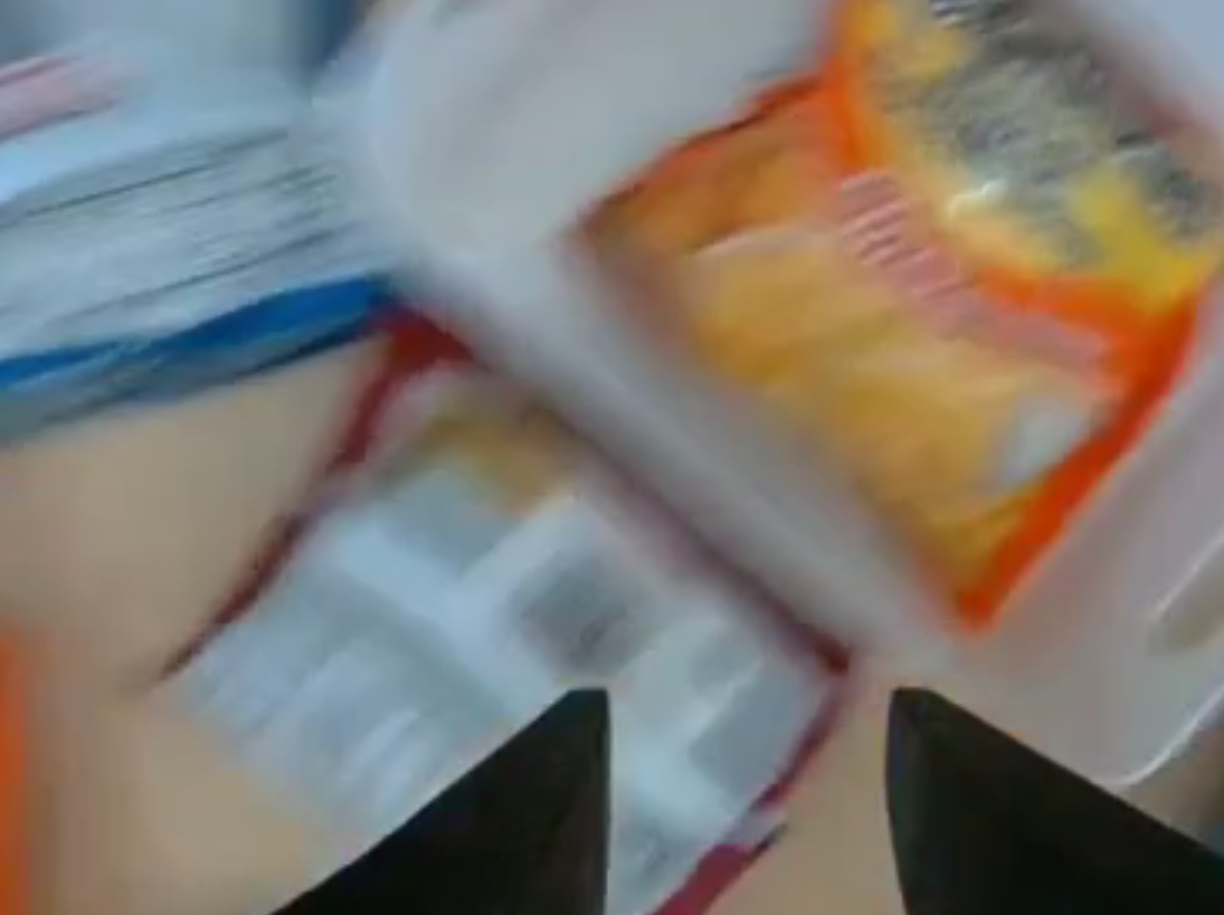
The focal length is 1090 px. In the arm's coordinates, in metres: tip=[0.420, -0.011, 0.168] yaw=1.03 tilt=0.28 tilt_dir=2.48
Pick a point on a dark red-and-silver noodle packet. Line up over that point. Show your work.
Dark red-and-silver noodle packet: at (504, 645)
Going straight down, the gripper lands at: (669, 583)
Error right in the image ≈ -0.038 m
Error up in the image ≈ -0.012 m
Image right, in the arm's axes = (cos(yaw), sin(yaw)) = (cos(1.03), sin(1.03)) = (0.515, 0.857)
Image up, in the arm's axes = (-sin(yaw), cos(yaw)) = (-0.857, 0.515)
Move = error right × image right + error up × image up = -0.038 × (0.515, 0.857) + (-0.012) × (-0.857, 0.515) = (-0.009, -0.039) m
New position = tip + move = (0.420, -0.011) + (-0.009, -0.039) = (0.411, -0.050) m
Length of the move = √((-0.009)² + (-0.039)²) = 0.040 m
Lined up before moving (within 0.02 m)? 0.040 ≥ 0.02, so no
